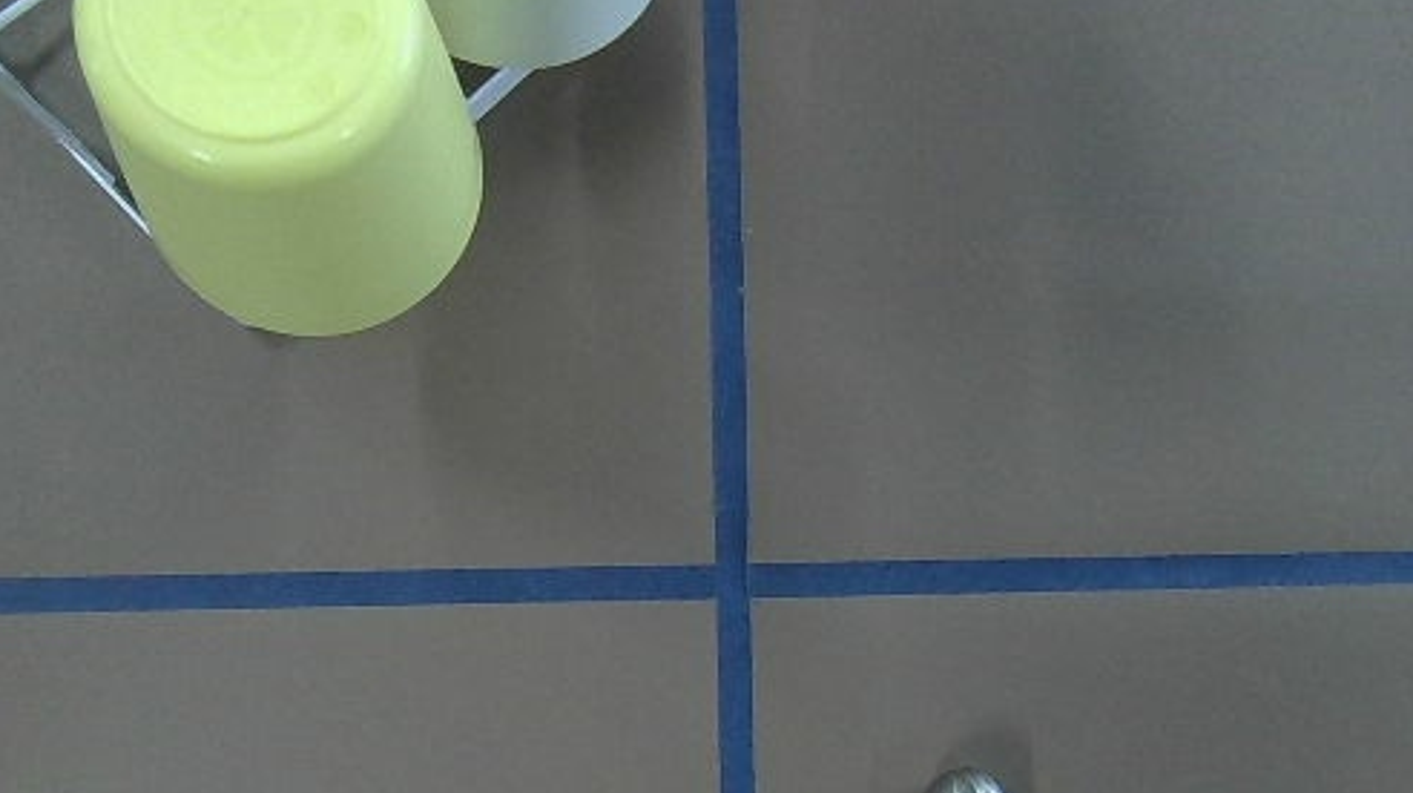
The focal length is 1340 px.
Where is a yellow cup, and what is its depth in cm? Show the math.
Location: (259, 44)
Opposite edges: (118, 160), (434, 30)
Apparent size = √((434 - 118)² + (160 - 30)²) = 342 px
Physical size ≈ 5.9 cm
Distance from the camera = focal length · physical size / apparent size = 1340 · 5.9 / 342 = 23.1 cm
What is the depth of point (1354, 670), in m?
0.391
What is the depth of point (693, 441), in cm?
38.2
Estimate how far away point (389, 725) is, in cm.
37.5
